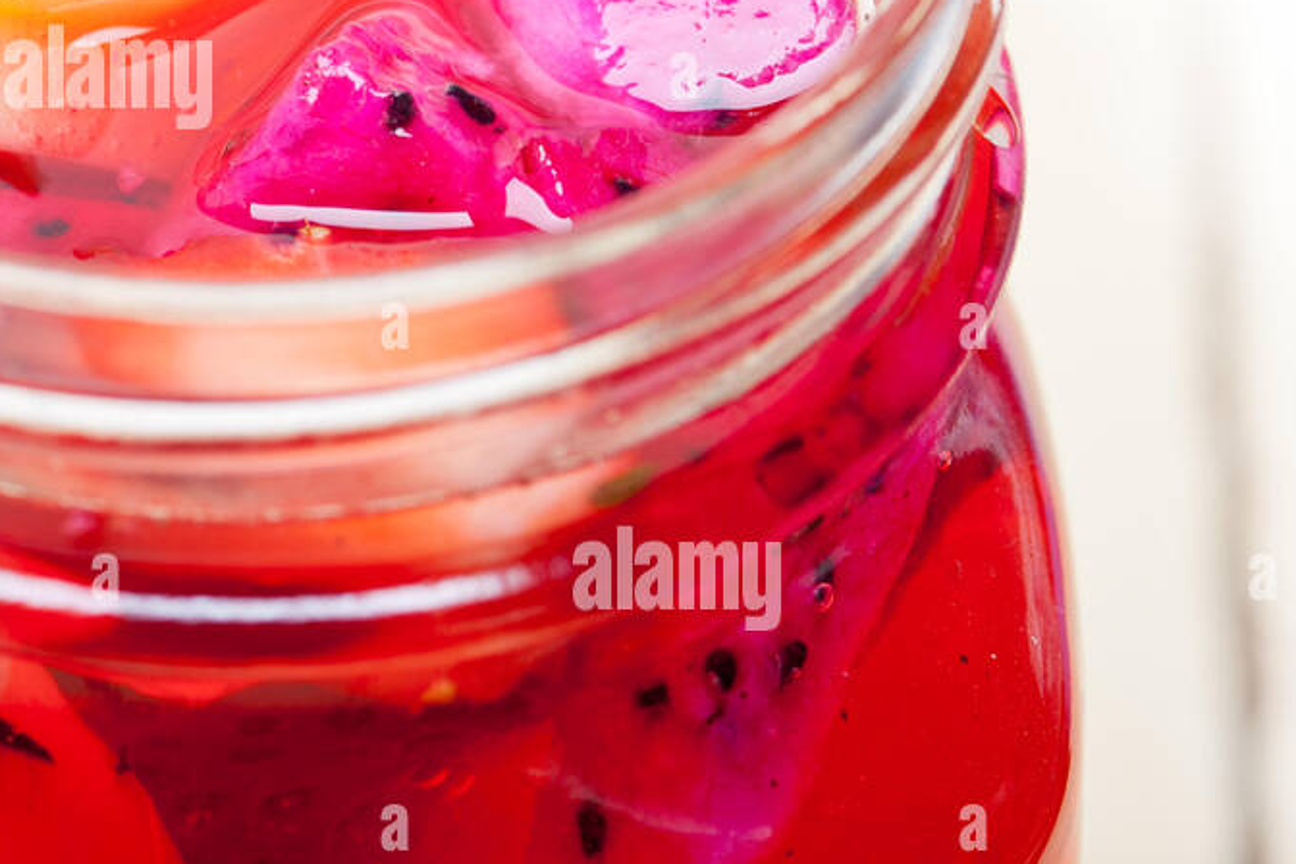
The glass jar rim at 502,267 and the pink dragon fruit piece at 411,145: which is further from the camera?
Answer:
the pink dragon fruit piece
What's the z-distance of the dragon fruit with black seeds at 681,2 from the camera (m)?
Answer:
around 0.224 m
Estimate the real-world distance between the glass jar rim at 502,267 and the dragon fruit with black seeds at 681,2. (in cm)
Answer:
around 4.2 cm
